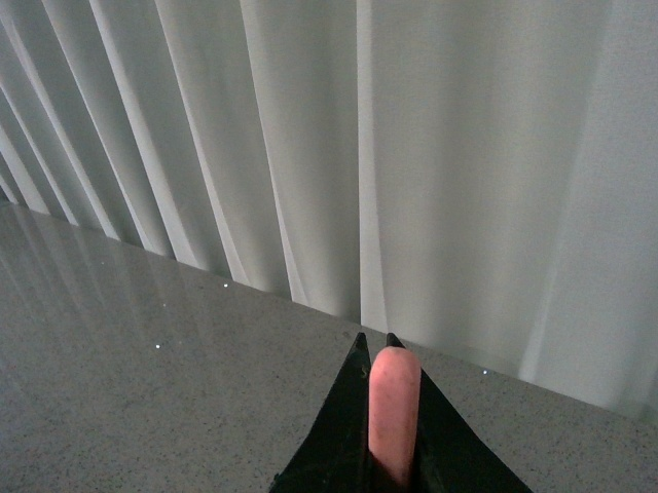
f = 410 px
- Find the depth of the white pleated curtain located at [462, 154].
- approx. 39.5 cm
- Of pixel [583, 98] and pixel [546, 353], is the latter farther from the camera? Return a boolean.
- true
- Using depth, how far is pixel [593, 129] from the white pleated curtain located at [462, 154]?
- approx. 12.1 cm
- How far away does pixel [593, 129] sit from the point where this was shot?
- approx. 29.1 cm
